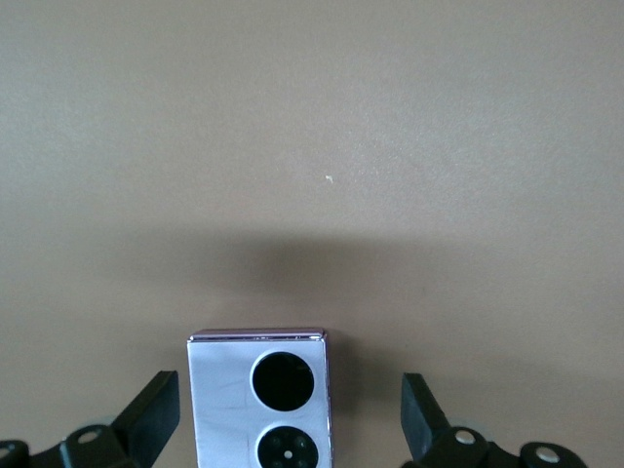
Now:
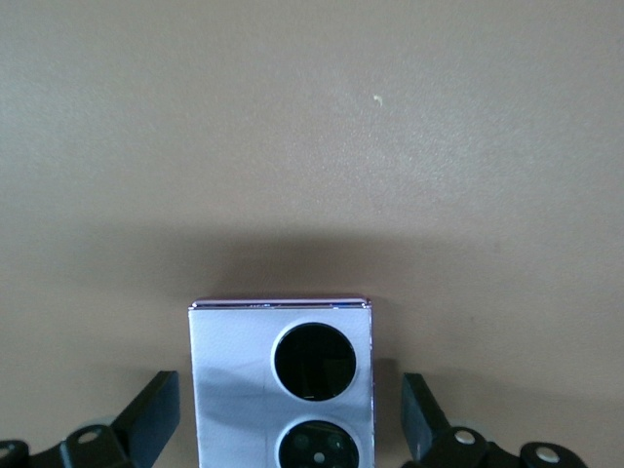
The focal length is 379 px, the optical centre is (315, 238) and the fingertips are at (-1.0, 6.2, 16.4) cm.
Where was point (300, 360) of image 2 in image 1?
[272, 379]
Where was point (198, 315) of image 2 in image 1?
[194, 346]
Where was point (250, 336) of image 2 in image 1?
[233, 362]
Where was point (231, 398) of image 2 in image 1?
[220, 409]
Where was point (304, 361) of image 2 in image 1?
[276, 380]
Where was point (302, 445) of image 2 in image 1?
[275, 445]
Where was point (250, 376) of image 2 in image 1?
[234, 393]
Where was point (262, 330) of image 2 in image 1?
[243, 357]
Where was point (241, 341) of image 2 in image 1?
[227, 366]
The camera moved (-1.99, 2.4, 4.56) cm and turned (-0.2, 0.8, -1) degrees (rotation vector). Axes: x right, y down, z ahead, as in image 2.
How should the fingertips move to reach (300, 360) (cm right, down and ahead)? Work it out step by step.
Same point in image 1: (272, 379)
Lens distortion: small
Corrected for the turn = (272, 379) rotated by (0.2, -0.8, 1) degrees = (264, 377)
Disparity in x = 264 - 300 = -36 px
Pixels from centre = 264 - 315 = -51 px
Depth = (focal length × move right - pixels from centre × move ahead) / disparity = (379 × (-1.99) - (-51) × 4.56) / (-36) = (-754.21 - (-232.56)) / (-36) = -521.65 / (-36) = 14.5 cm
Right of the camera = (x - centre x) × depth / focal length = (300 - 315) × 14.5 / 379 = -0.6 cm
Down from the camera = (y - centre y) × depth / focal length = (360 - 238) × 14.5 / 379 = 4.7 cm
Offset = (right, down, depth) - fingertips = (-0.6, 4.7, 14.5) - (-1.0, 6.2, 16.4) = (0.4, -1.5, -1.9) cm
If I closed now, would that point be between the fingertips? maybe
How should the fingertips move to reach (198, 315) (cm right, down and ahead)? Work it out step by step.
Same point in image 1: (194, 346)
Lens distortion: small
Corrected for the turn = (194, 346) rotated by (0.2, -0.8, 1) degrees = (186, 343)
Disparity in y = 343 - 315 = 28 px
Pixels from centre = 343 - 238 = 105 px
Depth = (focal length × move down - pixels from centre × move ahead) / disparity = (379 × 2.4 - 105 × 4.56) / 28 = (909.6 - 478.8) / 28 = 430.8 / 28 = 15.4 cm
Right of the camera = (x - centre x) × depth / focal length = (198 - 315) × 15.4 / 379 = -4.8 cm
Down from the camera = (y - centre y) × depth / focal length = (315 - 238) × 15.4 / 379 = 3.1 cm
Offset = (right, down, depth) - fingertips = (-4.8, 3.1, 15.4) - (-1.0, 6.2, 16.4) = (-3.8, -3.1, -1.0) cm
If I closed now, would that point be between the fingertips? no
